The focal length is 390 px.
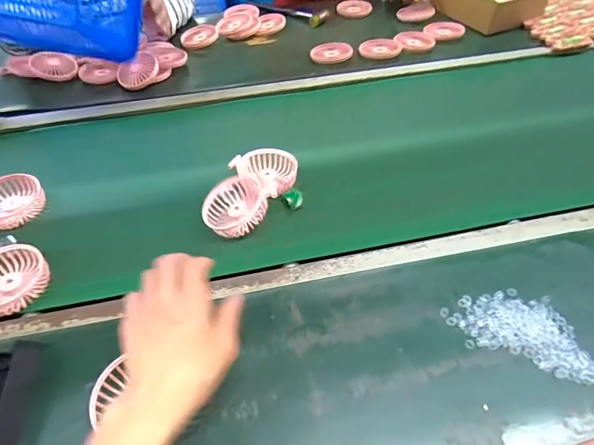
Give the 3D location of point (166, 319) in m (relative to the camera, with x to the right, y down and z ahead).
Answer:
(-0.103, 0.076, 0.306)

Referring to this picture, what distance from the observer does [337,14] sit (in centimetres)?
102.1

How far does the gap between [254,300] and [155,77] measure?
0.53 m

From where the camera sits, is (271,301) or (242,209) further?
(242,209)

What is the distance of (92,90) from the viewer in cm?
78.8

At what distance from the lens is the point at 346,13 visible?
1.00 m

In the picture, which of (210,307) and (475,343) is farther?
(475,343)

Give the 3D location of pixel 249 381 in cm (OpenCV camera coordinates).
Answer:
(-5.0, 16.5, 40.4)

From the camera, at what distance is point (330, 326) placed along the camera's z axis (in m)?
0.44

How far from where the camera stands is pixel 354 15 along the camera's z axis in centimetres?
99.1

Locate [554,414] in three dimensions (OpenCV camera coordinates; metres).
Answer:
(0.253, 0.189, 0.395)

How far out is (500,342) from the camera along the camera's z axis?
0.43 m

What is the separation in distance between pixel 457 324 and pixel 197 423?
299 millimetres

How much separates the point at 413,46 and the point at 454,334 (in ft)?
2.15

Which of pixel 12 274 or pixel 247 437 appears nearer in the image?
pixel 247 437

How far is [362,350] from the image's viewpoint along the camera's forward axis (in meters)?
0.43

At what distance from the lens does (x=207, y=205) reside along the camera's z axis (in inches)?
21.56

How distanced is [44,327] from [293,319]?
0.29m

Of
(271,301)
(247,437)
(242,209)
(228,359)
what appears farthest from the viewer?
(242,209)

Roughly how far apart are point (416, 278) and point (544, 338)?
144 millimetres

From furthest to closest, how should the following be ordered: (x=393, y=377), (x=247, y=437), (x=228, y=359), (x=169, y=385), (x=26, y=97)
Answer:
1. (x=26, y=97)
2. (x=393, y=377)
3. (x=247, y=437)
4. (x=228, y=359)
5. (x=169, y=385)

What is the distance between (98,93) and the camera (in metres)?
0.79

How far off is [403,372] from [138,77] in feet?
2.28
